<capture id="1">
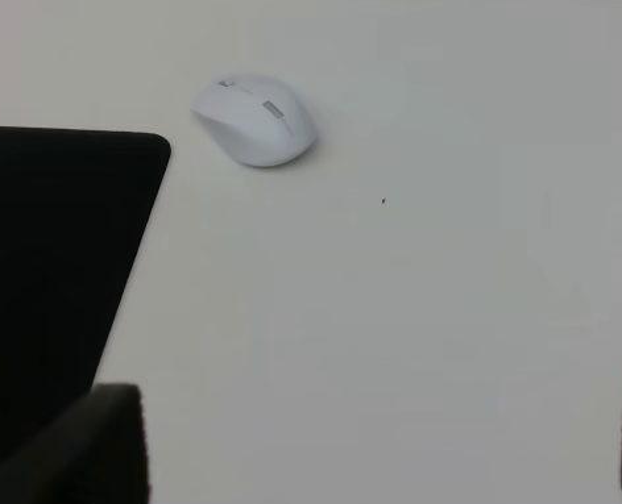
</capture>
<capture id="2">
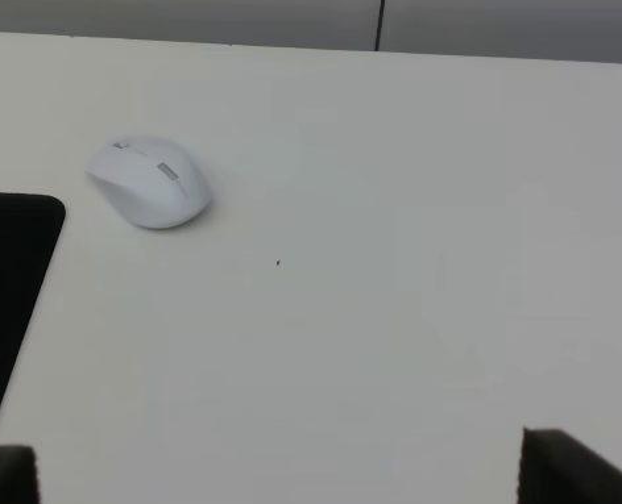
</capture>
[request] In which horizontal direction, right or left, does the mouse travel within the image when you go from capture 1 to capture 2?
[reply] left
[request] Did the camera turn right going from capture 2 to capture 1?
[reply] no
